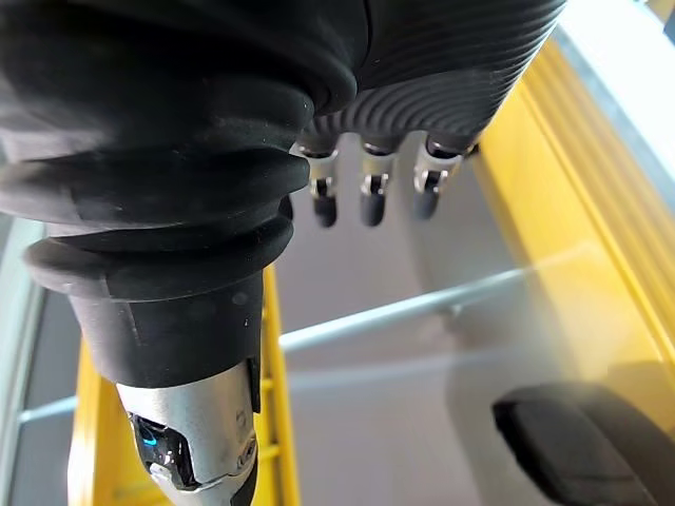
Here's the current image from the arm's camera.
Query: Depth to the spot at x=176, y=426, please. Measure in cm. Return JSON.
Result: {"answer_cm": 9.0}
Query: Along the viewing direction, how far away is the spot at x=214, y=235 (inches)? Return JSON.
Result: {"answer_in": 2.6}
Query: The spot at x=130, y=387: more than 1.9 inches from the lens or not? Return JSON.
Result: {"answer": true}
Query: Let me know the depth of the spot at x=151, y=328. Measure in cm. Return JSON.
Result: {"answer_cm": 7.5}
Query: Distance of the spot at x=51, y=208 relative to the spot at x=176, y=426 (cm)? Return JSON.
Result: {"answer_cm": 6.7}
